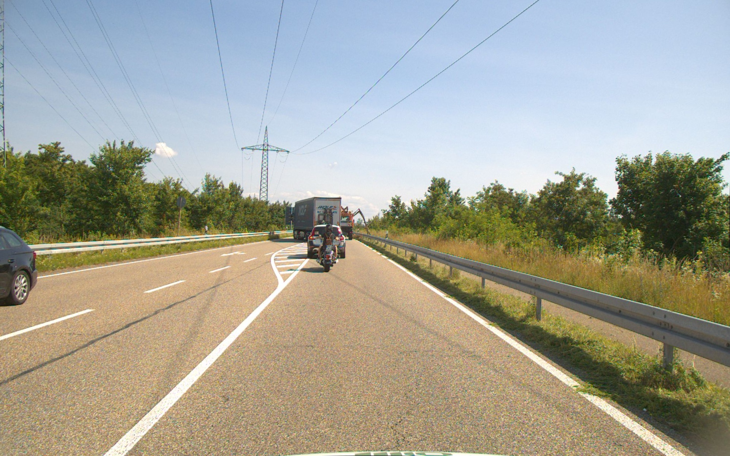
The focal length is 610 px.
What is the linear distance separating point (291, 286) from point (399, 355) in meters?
8.53

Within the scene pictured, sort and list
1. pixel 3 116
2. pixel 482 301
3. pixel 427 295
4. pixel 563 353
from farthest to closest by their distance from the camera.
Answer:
1. pixel 3 116
2. pixel 427 295
3. pixel 482 301
4. pixel 563 353

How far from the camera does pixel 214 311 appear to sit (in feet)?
35.1

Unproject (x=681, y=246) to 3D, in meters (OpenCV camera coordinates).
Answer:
(13.47, 0.89, 26.59)

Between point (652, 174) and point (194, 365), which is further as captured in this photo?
point (652, 174)

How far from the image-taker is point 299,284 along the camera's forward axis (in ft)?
52.8

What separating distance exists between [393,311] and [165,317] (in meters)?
3.87

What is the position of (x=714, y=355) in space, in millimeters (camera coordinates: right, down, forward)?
(2894, 1058, 5178)

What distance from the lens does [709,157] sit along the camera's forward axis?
94.3ft

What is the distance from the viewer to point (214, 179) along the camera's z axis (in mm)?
61478

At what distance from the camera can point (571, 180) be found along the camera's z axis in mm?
43602

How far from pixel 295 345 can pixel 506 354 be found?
265 cm

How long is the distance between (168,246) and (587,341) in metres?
26.5

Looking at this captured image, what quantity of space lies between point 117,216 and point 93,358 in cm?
3189

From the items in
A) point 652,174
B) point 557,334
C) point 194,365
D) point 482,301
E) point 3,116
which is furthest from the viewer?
point 3,116

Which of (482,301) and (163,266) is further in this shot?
(163,266)

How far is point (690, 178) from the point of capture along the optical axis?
27.7 metres

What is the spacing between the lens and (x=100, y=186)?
38.9 metres

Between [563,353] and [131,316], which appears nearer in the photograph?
[563,353]

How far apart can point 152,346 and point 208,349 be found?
2.57 ft

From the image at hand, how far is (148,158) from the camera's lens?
124 feet

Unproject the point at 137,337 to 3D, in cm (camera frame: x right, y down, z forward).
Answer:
(-315, 145, 827)

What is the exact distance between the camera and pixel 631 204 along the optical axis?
32111 millimetres
